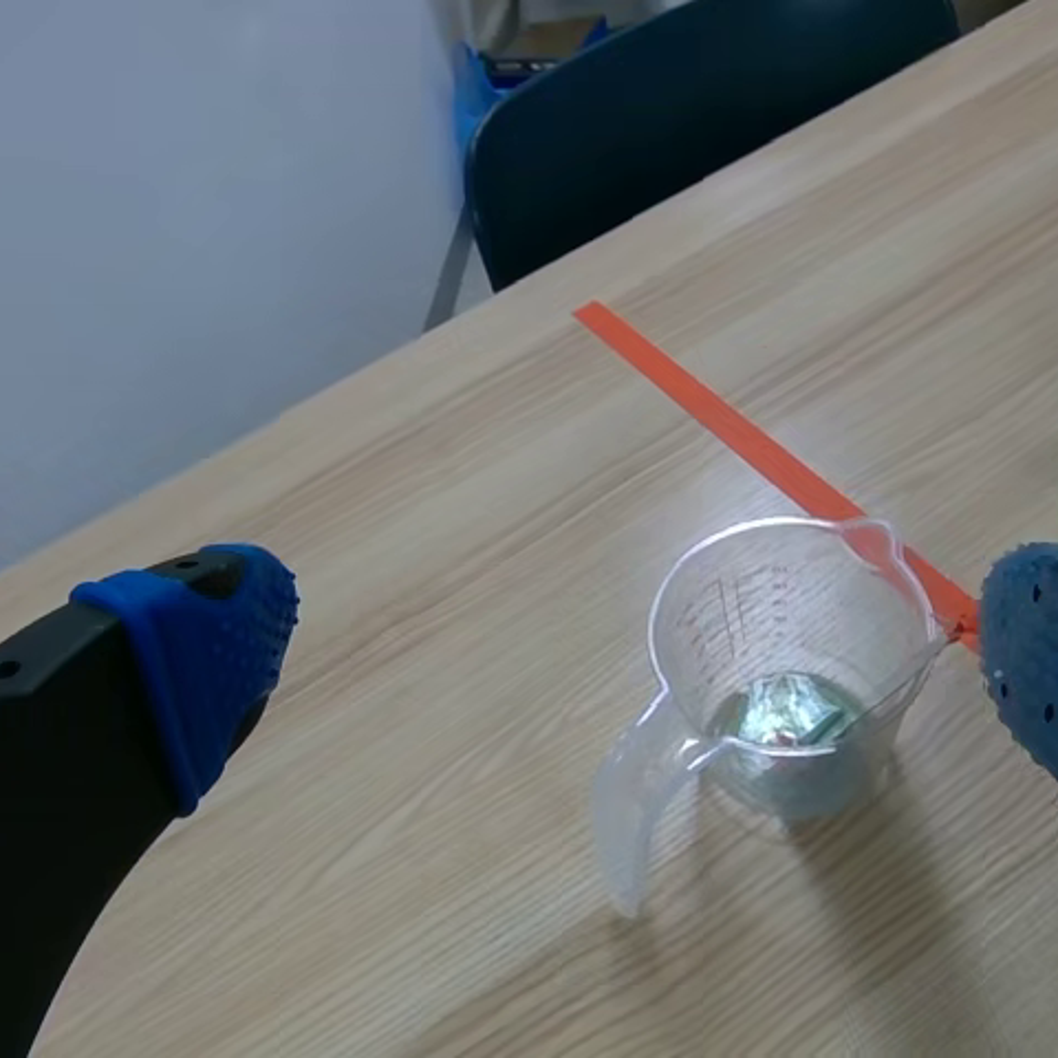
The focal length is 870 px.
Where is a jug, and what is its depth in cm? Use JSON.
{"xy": [799, 638], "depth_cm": 35.9}
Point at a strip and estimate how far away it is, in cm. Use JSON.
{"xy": [794, 479], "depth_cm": 44.4}
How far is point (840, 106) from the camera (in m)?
0.66
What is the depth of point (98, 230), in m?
0.90
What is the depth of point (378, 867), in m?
0.37
